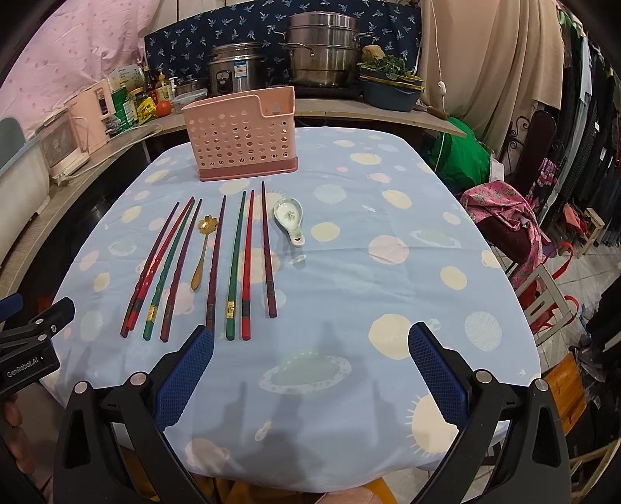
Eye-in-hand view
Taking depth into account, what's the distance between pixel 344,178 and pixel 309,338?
Around 10.7 inches.
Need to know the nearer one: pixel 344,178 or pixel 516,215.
Pixel 344,178.
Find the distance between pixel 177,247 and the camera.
Around 11.0 inches.
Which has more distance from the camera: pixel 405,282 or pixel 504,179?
Pixel 504,179.
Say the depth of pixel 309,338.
Around 8.0 inches.
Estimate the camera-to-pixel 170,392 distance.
Around 2.6 inches.
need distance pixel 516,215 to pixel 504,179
Around 14.3 inches.
